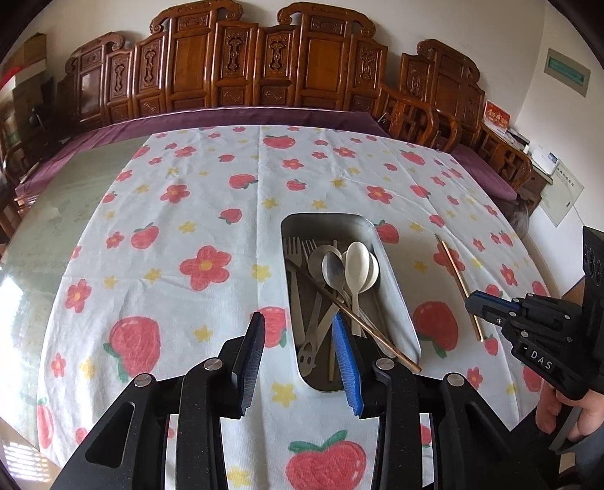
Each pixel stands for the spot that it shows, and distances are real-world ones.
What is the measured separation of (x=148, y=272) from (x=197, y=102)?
3.824ft

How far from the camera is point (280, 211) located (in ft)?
1.242

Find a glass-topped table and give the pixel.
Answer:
(58, 212)

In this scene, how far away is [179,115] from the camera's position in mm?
968

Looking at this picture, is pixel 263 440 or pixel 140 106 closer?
pixel 263 440

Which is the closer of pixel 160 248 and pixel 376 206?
pixel 160 248

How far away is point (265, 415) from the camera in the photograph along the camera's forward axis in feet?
0.616

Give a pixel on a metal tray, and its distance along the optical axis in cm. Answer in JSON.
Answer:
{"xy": [396, 284], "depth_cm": 24.5}

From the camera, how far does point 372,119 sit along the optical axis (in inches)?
43.44

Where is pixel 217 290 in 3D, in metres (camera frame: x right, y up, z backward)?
(-0.102, -0.054, -0.274)

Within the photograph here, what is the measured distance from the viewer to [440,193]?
0.508 meters

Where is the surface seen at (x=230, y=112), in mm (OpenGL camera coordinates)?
(-336, 635, -983)

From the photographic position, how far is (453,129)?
74.4cm

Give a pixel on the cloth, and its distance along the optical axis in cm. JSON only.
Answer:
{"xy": [206, 212], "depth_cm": 35.9}

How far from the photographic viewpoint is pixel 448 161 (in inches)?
26.68

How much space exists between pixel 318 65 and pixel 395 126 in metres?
0.522

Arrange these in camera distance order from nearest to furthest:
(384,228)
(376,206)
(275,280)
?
(275,280)
(384,228)
(376,206)

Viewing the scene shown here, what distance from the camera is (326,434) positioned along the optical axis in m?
0.179

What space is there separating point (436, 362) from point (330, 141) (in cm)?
55.6

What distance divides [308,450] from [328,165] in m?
0.497
